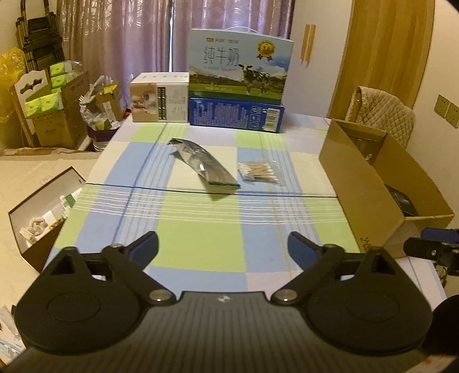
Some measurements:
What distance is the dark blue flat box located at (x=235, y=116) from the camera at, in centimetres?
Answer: 61.3
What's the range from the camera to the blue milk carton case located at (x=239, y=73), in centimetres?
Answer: 53.0
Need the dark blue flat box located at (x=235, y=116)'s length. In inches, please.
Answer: 11.1
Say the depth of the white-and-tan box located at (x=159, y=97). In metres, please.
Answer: 0.576
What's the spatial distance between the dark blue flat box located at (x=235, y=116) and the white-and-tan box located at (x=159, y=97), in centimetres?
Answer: 23.5
